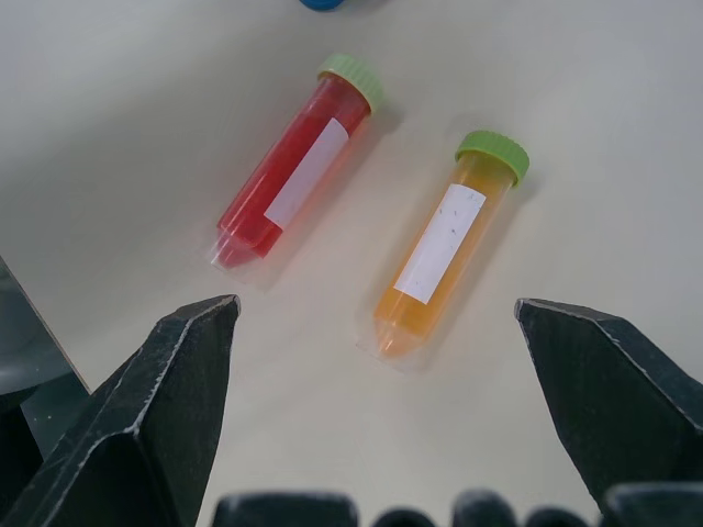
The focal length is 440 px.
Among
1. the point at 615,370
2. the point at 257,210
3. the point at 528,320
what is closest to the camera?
the point at 615,370

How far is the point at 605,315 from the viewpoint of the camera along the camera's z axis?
7.8 centimetres

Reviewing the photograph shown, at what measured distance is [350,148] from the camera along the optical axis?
22.2 centimetres

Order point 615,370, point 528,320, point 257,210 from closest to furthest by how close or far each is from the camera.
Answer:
point 615,370
point 528,320
point 257,210

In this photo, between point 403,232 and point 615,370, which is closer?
point 615,370

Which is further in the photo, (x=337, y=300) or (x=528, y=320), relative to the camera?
(x=337, y=300)

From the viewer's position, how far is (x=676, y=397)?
0.060 meters

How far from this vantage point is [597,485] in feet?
0.245

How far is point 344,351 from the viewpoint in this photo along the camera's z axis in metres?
0.206

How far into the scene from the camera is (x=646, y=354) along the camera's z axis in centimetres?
6.8

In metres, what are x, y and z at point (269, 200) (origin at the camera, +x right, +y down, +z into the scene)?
(-0.034, -0.028, 0.197)

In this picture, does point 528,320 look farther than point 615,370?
Yes

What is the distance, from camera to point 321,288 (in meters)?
0.212

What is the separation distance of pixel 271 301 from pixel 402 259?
0.067 metres

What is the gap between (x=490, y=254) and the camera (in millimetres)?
212

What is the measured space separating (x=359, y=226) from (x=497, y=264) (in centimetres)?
6.9

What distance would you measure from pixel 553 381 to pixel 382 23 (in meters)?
0.213

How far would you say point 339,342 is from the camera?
0.680 feet

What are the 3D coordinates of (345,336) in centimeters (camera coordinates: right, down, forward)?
(0.0, 3.5, 20.8)

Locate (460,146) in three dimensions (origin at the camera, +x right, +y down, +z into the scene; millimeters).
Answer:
(55, -55, 206)

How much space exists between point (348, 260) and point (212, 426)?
0.138m

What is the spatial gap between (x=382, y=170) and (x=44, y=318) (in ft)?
0.598
